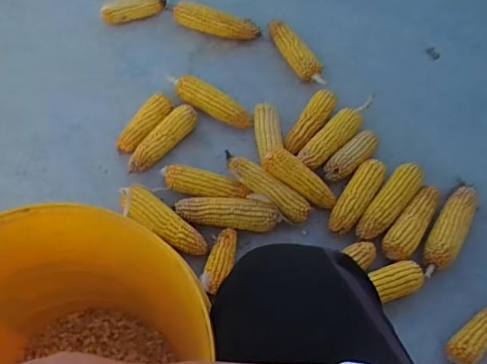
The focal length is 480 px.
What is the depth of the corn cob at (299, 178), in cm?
84.3
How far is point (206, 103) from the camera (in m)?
0.94
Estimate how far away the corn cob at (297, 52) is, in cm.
104.9
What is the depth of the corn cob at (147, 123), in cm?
92.8
